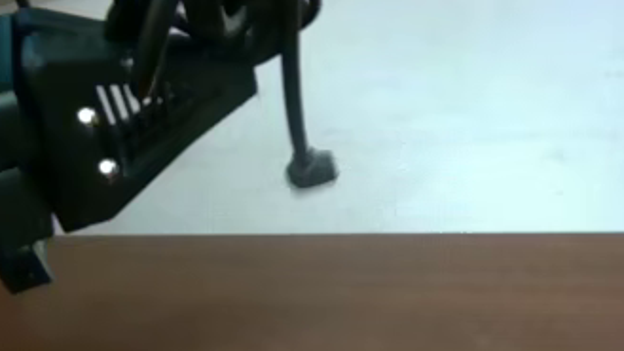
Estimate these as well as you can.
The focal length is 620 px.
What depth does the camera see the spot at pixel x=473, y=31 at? ~641 mm
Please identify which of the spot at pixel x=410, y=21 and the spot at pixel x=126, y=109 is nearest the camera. the spot at pixel x=126, y=109
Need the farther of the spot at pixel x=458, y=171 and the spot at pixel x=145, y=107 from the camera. the spot at pixel x=458, y=171
